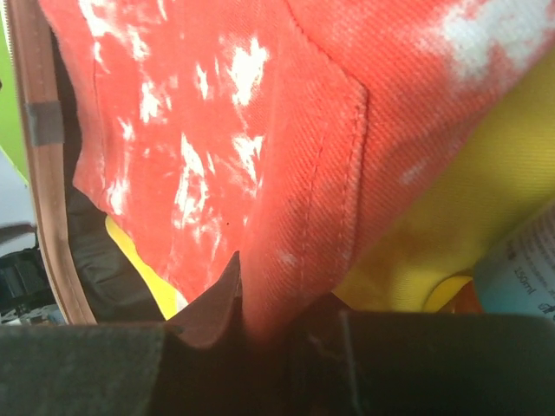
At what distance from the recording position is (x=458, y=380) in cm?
3.1

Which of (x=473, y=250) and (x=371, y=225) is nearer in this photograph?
(x=371, y=225)

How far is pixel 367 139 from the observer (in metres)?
0.08

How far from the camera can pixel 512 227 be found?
12.0cm

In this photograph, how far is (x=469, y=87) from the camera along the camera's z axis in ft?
0.23

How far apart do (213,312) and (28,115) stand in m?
0.25

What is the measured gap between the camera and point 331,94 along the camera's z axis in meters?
0.08

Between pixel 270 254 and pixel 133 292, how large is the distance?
0.960 ft

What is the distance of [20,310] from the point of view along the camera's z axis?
0.45m

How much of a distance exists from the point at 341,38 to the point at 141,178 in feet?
0.56

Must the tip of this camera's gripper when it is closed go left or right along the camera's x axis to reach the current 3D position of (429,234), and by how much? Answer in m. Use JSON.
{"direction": "right", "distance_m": 0.058}

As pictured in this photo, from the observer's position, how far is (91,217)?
0.32 metres

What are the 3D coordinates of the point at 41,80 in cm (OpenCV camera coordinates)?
(-15.8, -8.6, 24.9)

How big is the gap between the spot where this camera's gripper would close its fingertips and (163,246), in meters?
0.10

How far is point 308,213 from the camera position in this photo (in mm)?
84

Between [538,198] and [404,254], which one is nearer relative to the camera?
[538,198]

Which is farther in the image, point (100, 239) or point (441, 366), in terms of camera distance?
point (100, 239)

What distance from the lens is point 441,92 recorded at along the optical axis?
72mm

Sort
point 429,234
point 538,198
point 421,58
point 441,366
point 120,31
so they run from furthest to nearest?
1. point 120,31
2. point 429,234
3. point 538,198
4. point 421,58
5. point 441,366

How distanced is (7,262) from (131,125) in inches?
14.27

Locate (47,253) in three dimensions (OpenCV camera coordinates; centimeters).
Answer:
(-19.6, 3.9, 31.6)

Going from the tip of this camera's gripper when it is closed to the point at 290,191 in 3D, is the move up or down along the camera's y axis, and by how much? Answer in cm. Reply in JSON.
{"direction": "up", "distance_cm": 2.4}

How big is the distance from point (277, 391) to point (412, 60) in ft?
0.28

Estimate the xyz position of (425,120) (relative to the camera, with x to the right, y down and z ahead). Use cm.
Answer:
(2.9, -1.7, 7.5)

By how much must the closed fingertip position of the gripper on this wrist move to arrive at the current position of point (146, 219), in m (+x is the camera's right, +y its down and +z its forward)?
(-0.076, -0.013, 0.079)

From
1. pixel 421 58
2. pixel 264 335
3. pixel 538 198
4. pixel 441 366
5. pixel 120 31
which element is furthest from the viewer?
pixel 120 31

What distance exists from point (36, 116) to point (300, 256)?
0.25m
